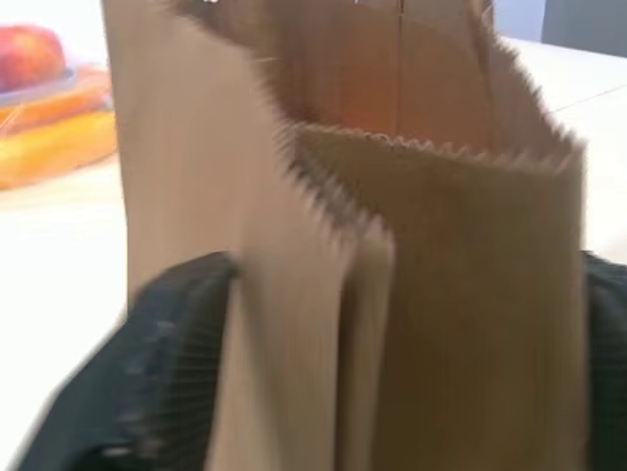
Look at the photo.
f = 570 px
Which is the closer of the two, the point at (590, 404) or the point at (32, 95)?
A) the point at (590, 404)
B) the point at (32, 95)
A
Estimate how far from the lens the point at (329, 345) is.
A) 0.032m
B) 0.067m
B
I need to know if the point at (261, 288) is closer than 0.036m to the camera.
A) No
B) Yes
A
In this picture, how far from the camera is the point at (556, 405)?
A) 0.072m
B) 0.125m
A
Order the point at (17, 110) and the point at (339, 440) by distance to the camera: which is closest?
A) the point at (17, 110)
B) the point at (339, 440)
B
If I drew a straight line from the point at (17, 110) to the point at (261, 288), how long would it be?
A) 0.406m
B) 0.570m
A
